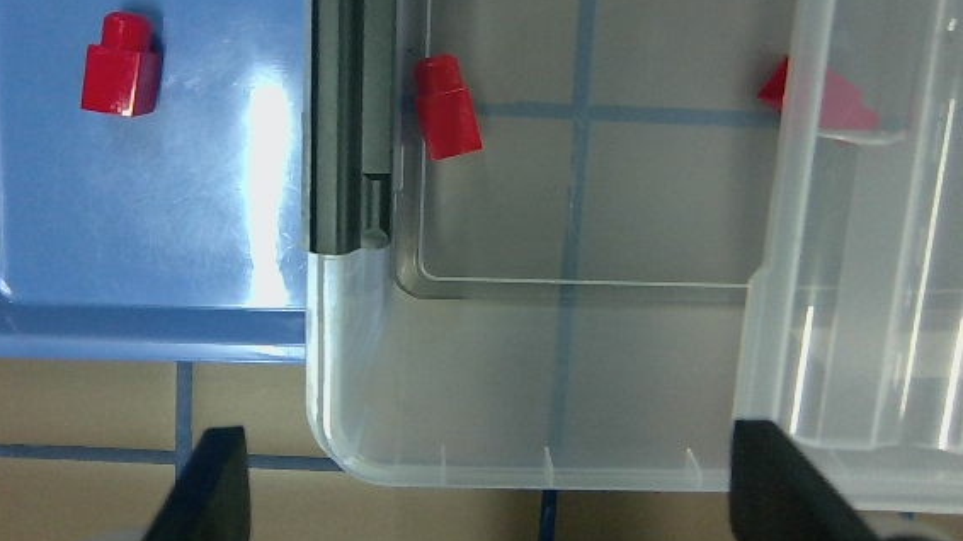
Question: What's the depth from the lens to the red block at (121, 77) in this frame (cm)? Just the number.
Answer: 43.9

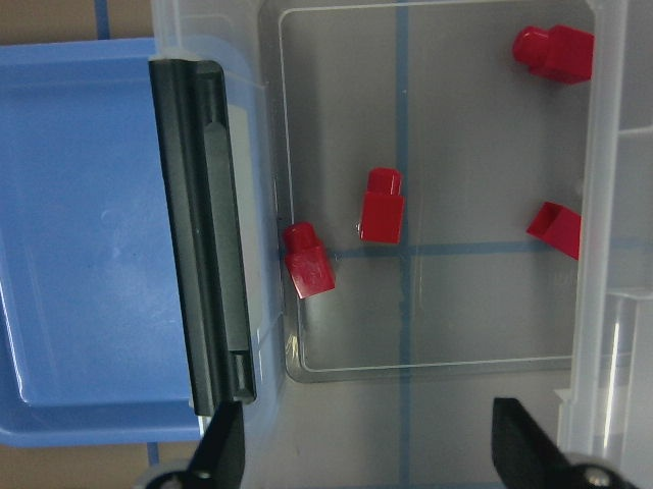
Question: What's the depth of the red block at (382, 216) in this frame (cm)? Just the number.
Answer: 36.0

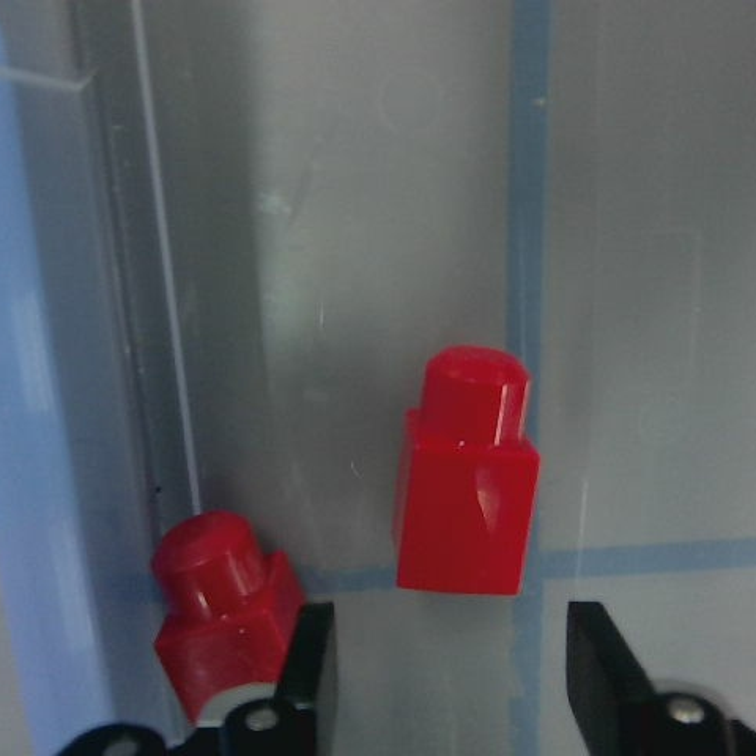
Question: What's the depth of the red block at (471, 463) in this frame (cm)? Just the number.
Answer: 17.0

